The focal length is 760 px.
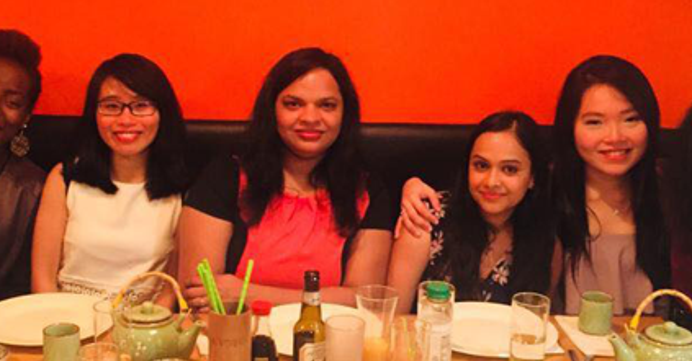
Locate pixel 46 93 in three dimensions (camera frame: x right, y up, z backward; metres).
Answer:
(-1.15, 0.33, -2.82)

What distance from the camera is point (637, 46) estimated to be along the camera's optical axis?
9.82 ft

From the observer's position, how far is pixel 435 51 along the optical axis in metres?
2.93

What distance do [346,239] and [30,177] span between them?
109 cm

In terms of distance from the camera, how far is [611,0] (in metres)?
2.95

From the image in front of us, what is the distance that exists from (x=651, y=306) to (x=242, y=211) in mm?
1292

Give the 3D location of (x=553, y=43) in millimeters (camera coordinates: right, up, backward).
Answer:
(792, 527, -2963)

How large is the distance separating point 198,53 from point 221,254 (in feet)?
2.92

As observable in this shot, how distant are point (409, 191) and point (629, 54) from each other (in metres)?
1.22

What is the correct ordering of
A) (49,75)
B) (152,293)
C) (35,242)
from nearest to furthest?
(152,293), (35,242), (49,75)

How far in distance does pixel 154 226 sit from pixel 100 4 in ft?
3.05

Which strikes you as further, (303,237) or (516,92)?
(516,92)

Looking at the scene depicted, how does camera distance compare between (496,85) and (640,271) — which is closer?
(640,271)

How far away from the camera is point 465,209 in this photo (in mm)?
2327

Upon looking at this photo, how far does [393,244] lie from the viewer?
7.87ft

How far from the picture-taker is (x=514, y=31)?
294 cm

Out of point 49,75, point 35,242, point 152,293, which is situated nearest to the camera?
point 152,293

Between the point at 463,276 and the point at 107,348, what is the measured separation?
1.24 m

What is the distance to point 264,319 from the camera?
1642mm

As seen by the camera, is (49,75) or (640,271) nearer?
(640,271)

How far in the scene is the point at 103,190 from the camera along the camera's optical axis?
238 cm

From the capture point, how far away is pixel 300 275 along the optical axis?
2.36 m

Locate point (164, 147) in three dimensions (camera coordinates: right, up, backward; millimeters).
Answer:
(-592, 107, -2429)
